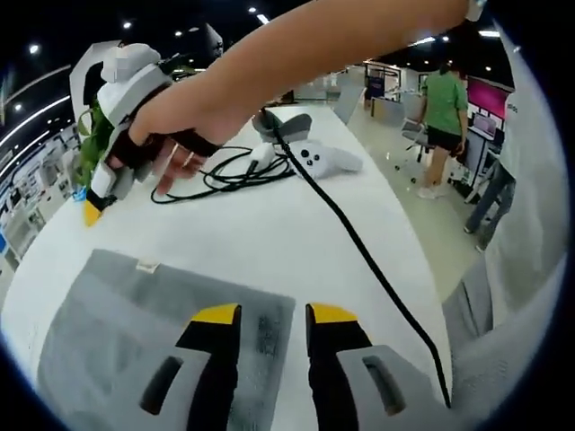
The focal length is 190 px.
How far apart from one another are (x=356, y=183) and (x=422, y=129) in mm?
2078

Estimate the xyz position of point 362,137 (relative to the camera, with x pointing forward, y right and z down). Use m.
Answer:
(3.160, 1.536, -1.549)

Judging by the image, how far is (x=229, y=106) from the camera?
118mm

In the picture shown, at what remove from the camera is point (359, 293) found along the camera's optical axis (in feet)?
0.53

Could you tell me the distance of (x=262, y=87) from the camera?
110mm

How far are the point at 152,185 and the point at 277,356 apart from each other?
44.9cm

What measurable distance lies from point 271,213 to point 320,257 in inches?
3.86

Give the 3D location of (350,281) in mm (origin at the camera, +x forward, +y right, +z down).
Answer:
(172, 68, 61)

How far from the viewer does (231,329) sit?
7.8 centimetres

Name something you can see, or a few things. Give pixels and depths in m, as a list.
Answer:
- white table (269, 224): 0.246 m
- grey towel (163, 332): 0.132 m

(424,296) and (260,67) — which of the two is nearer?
(260,67)

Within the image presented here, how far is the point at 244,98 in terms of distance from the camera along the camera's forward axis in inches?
4.55

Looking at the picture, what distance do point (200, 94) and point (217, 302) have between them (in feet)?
0.58

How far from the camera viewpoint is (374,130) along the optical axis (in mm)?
3537

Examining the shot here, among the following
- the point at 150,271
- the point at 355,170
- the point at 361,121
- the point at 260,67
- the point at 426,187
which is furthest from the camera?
the point at 361,121

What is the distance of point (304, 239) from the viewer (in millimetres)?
222

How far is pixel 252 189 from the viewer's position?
31.6 cm

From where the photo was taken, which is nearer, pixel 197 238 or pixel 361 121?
pixel 197 238
